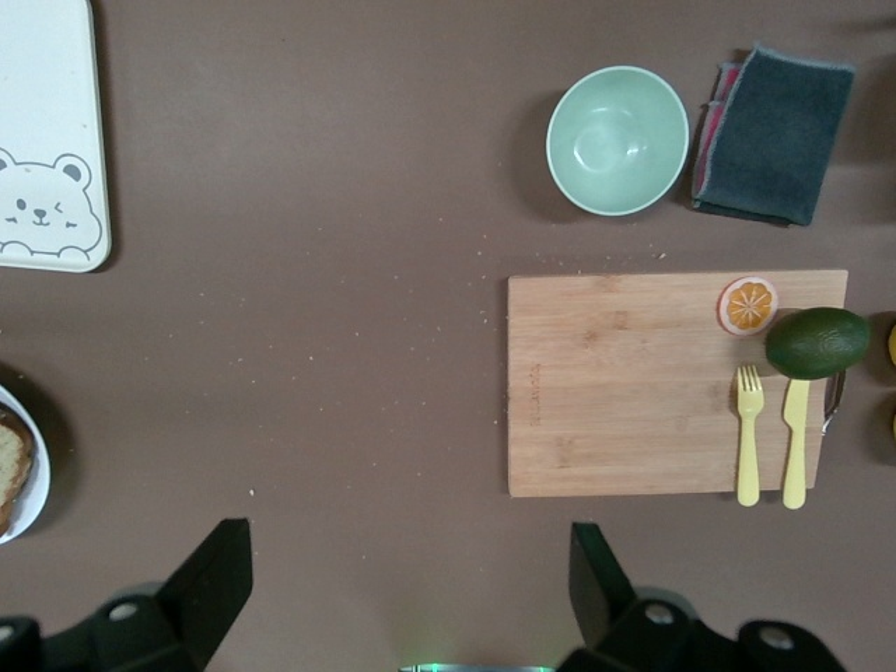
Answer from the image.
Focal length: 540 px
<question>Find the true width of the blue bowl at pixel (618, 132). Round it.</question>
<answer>Roughly 12 cm.</answer>
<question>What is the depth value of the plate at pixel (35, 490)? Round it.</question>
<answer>58 cm.</answer>
